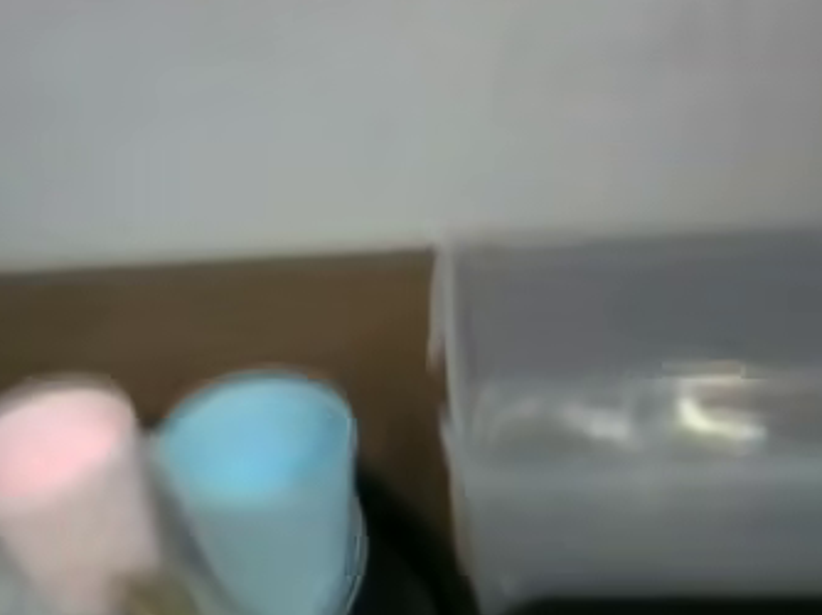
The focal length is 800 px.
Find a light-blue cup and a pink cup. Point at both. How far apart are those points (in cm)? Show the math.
Light-blue cup: pixel (257, 444), depth ~ 35.6 cm
Pink cup: pixel (43, 463), depth ~ 35.8 cm
Gap across the image ~ 9.7 cm
Depth gap = 35.8 - 35.6 = 0.2 cm
Straight-line distance = sqrt(gap across the image**2 + depth gap**2) = sqrt(9.7**2 + 0.2**2) = 9.7 cm
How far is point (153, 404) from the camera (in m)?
0.51
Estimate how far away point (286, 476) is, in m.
0.36
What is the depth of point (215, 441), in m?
0.34
